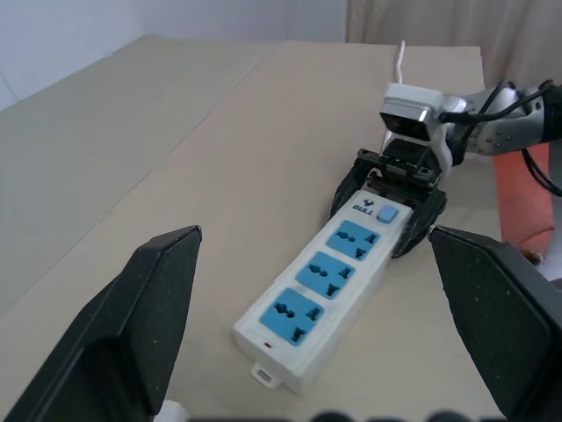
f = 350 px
Find the distance between pixel (359,209) and the camera.
a) 5.6 inches
b) 11.9 inches
c) 2.6 inches
d) 1.2 inches
Answer:
b
Tell me how much more distant pixel (169,141) is than pixel (424,202).
a) 15.9 inches
b) 7.3 inches
Answer:
b
how much further back is pixel (266,74) compared to pixel (219,373)
a) 29.5 inches
b) 15.0 inches
Answer:
b
Checking: how far is pixel (465,124) from my camera right now?
a) 23.3 inches
b) 10.8 inches
c) 2.3 inches
d) 5.0 inches
Answer:
b
Depth reading at pixel (344,249)?
a) 10.7 inches
b) 33.1 inches
c) 18.8 inches
d) 6.1 inches
Answer:
a
